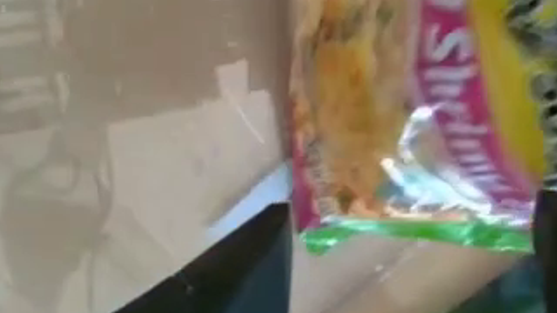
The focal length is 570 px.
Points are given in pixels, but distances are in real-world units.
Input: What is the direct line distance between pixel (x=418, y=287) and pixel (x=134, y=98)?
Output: 11.5 centimetres
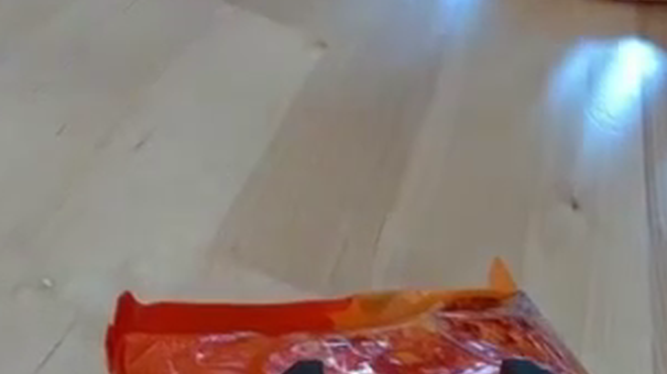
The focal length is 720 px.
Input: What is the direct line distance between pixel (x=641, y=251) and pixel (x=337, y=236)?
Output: 11.9 centimetres
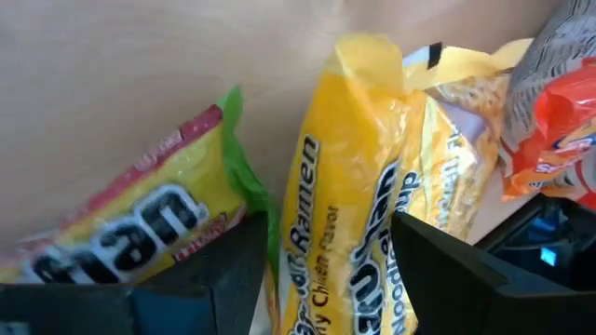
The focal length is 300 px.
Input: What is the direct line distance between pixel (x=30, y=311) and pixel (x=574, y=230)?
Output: 35.9 centimetres
